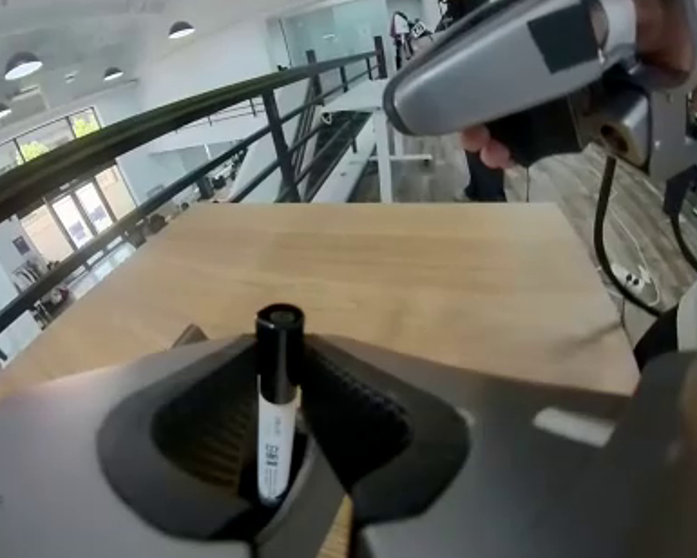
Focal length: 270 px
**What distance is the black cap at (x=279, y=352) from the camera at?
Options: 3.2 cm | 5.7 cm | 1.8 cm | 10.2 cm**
10.2 cm

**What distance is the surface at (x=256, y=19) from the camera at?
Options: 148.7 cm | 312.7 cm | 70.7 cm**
312.7 cm

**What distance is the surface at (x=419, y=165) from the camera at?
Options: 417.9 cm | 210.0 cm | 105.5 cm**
210.0 cm

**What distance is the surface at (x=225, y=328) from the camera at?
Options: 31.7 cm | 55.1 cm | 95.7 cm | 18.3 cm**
31.7 cm

